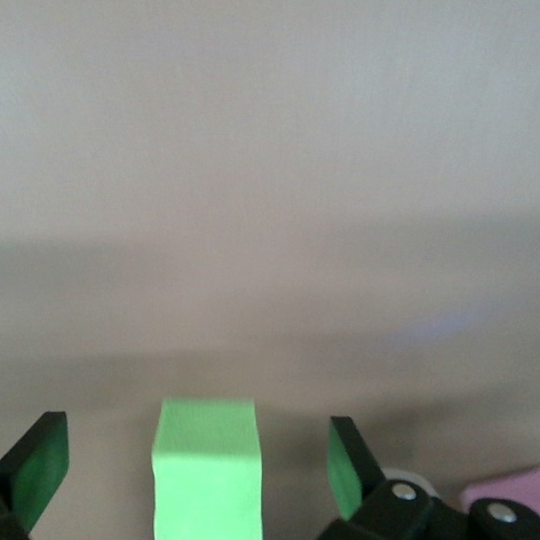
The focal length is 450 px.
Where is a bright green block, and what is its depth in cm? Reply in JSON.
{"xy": [206, 451], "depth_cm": 22.5}
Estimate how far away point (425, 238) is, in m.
0.266
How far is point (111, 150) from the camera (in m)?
0.254
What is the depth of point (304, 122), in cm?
25.1
